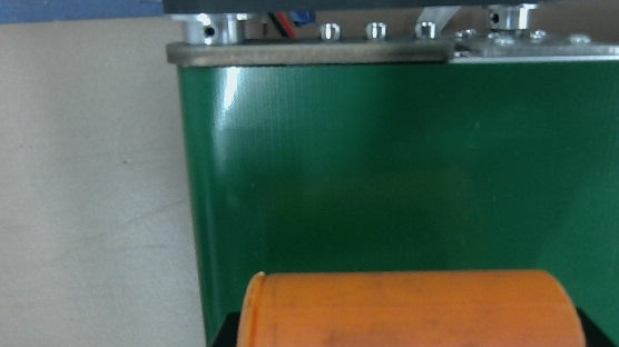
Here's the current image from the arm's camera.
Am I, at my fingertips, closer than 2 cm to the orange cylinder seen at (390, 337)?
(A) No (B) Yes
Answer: (A)
